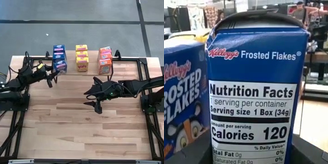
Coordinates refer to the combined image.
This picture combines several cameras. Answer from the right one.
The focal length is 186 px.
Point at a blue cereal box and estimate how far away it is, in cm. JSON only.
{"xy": [250, 108], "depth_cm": 7.3}
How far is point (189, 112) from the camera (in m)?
0.131
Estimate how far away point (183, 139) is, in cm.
12.8
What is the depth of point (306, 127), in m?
0.516
